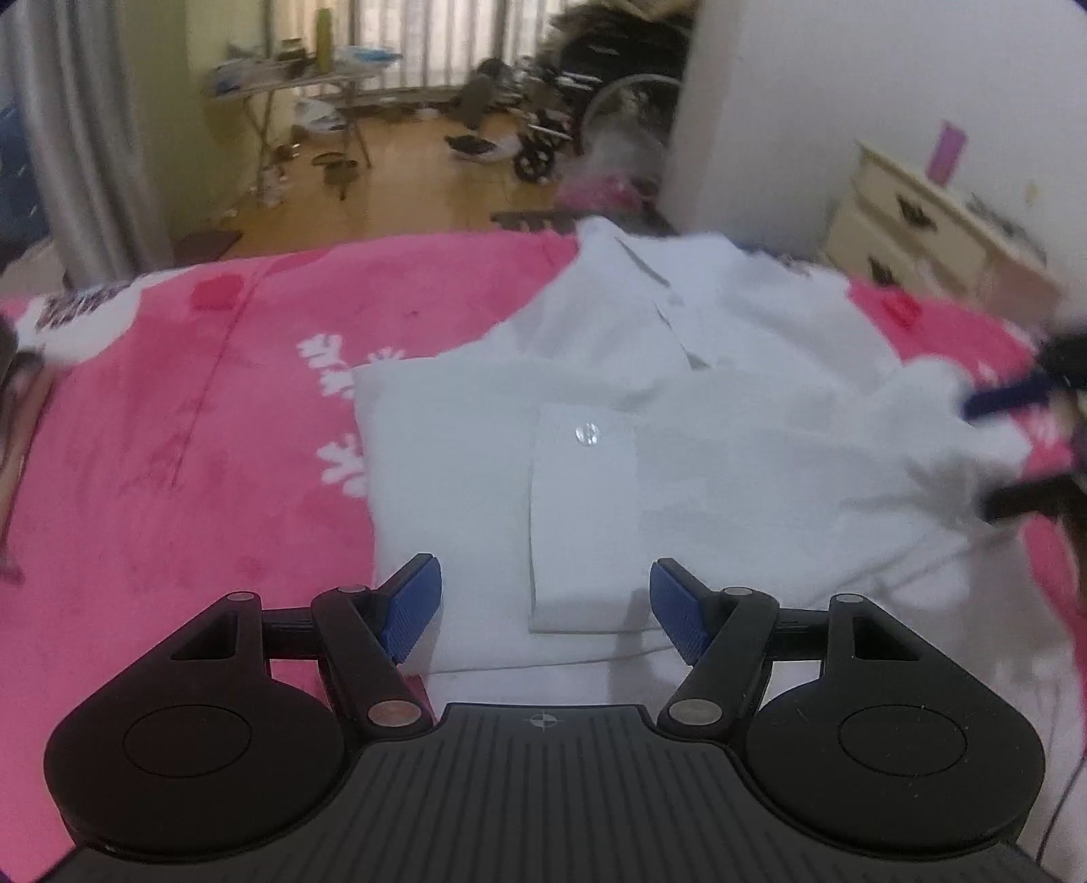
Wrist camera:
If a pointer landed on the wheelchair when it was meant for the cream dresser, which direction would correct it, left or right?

Right.

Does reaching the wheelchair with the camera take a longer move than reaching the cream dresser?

Yes.

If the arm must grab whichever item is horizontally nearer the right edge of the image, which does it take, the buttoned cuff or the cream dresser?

The cream dresser.

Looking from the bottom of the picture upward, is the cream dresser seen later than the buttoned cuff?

Yes.

